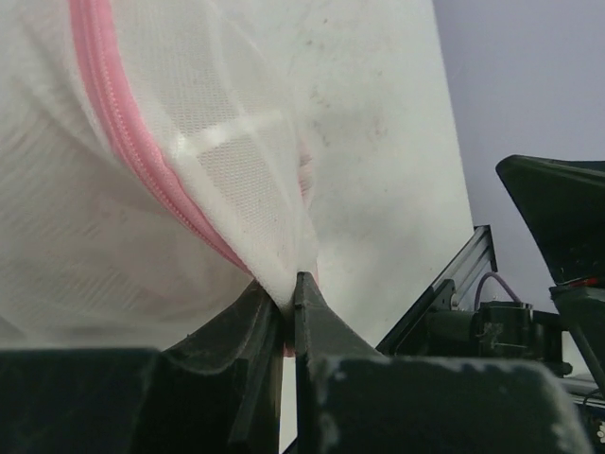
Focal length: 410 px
Let me know the depth of pixel [505, 99]. In inches, please.
25.7
How far off is pixel [244, 304] from whoever took this picture, in inches?
4.2
what's the gap in depth from pixel [100, 323] to pixel [337, 65]
In inches, please.
7.9
Say the depth of pixel [601, 26]. In inches, please.
21.9
